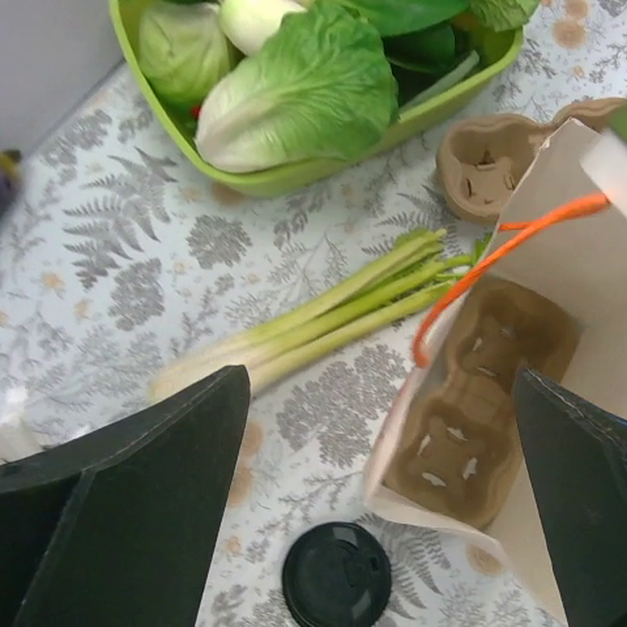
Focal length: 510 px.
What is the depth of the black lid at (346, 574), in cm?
42.4
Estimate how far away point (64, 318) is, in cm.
48.0
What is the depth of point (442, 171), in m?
0.474
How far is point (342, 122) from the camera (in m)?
0.395
